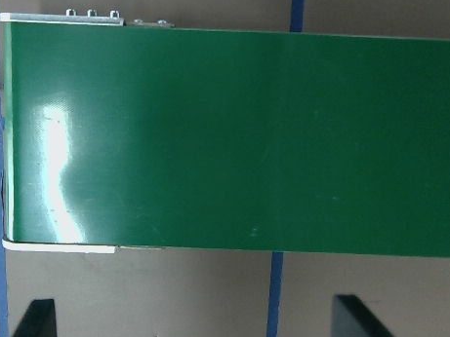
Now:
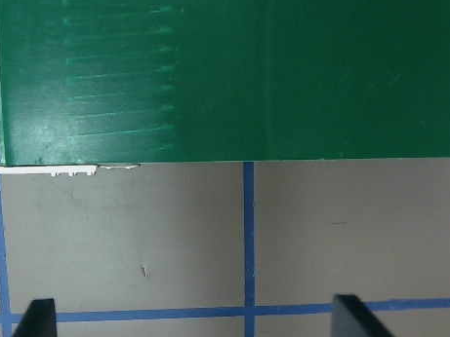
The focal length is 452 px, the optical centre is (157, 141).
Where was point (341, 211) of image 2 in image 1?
[375, 290]
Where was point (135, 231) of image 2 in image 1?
[150, 298]
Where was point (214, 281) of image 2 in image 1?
out of view
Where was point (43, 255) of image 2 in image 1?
hidden
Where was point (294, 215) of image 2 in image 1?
[324, 291]
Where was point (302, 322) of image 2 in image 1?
out of view
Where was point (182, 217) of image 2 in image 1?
[202, 286]
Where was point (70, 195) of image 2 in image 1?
[81, 256]
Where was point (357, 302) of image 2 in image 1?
on the gripper
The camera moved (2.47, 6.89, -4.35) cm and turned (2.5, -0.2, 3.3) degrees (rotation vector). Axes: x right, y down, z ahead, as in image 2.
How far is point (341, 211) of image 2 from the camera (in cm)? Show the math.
Same point in image 1: (375, 290)
Lens distortion: small
Corrected for the turn = (375, 290) rotated by (-2.5, 0.2, -3.3) degrees = (389, 299)
Shift in y = 299 − 211 = 88 px
Pixels from centre = 299 − 141 = 158 px
Depth = (focal length × move down − pixels from centre × move ahead) / shift = (452 × 6.89 − 158 × (-4.35)) / 88 = (3114.28 − (-687.3)) / 88 = 3801.58 / 88 = 43.2 cm
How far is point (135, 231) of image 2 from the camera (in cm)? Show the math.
Same point in image 1: (150, 298)
Lens distortion: small
Corrected for the turn = (150, 298) rotated by (-2.5, 0.2, -3.3) degrees = (161, 321)
Shift in y = 321 − 231 = 90 px
Pixels from centre = 321 − 141 = 180 px
Depth = (focal length × move down − pixels from centre × move ahead) / shift = (452 × 6.89 − 180 × (-4.35)) / 90 = (3114.28 − (-783)) / 90 = 3897.28 / 90 = 43.3 cm
